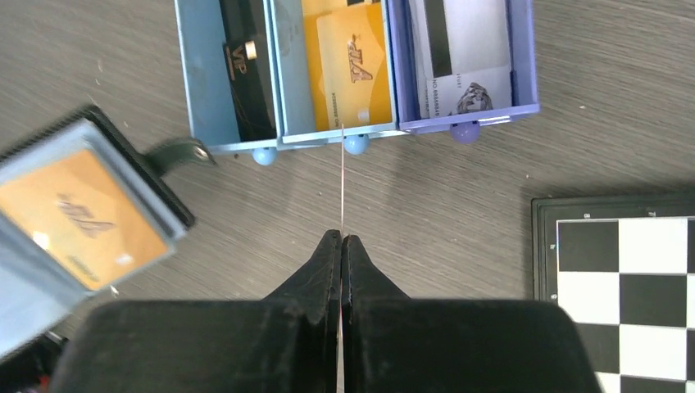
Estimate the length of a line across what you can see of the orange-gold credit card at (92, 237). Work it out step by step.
Actual span: about 8.2 cm
Edge pixels: (37, 169), (123, 275)
Span in the image = sqrt((123 - 37)^2 + (275 - 169)^2) = 136 px
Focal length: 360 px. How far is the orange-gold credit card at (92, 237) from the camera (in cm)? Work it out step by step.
Depth = focal length * actual span / span in the image = 360 * 8.2 / 136 = 21.7 cm
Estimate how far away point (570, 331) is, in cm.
3.3
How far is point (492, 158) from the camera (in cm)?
26.3
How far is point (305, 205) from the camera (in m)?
0.315
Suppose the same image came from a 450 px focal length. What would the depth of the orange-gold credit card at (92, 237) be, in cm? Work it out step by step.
Depth = focal length * actual span / span in the image = 450 * 8.2 / 136 = 27.1 cm
